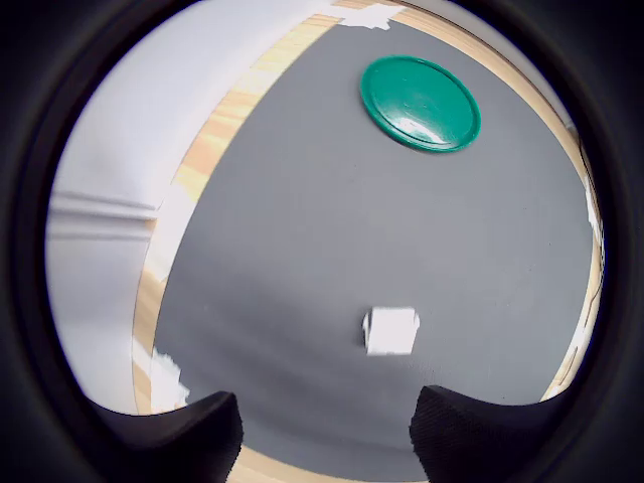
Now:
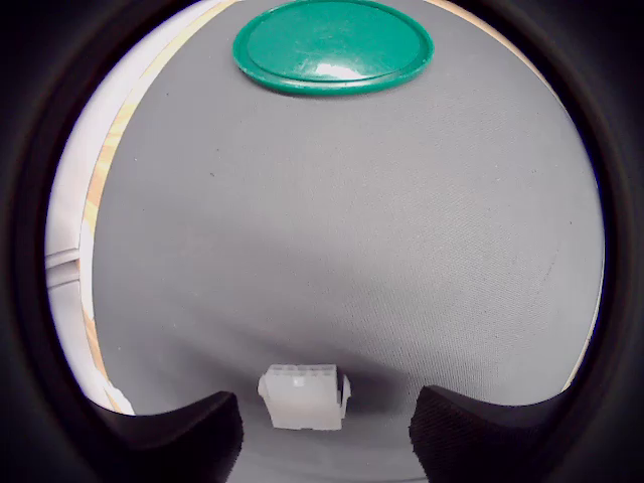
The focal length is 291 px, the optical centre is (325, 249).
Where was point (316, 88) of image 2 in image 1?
[409, 141]
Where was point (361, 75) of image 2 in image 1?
[436, 140]
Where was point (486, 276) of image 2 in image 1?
[488, 267]
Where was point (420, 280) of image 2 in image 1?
[454, 262]
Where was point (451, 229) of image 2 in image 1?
[472, 238]
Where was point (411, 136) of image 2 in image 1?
[458, 183]
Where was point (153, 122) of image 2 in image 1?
[280, 121]
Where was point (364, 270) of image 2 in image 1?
[428, 252]
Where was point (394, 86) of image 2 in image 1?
[453, 150]
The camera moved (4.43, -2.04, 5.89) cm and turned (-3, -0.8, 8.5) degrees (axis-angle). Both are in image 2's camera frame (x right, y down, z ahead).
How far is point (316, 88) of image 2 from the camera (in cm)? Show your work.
In image 1: (409, 141)
Lens distortion: too large to triangulate
Estimated depth ~ 7.9 cm
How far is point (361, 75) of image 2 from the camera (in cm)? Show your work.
In image 1: (436, 140)
Lens distortion: too large to triangulate
Estimated depth ~ 7.8 cm
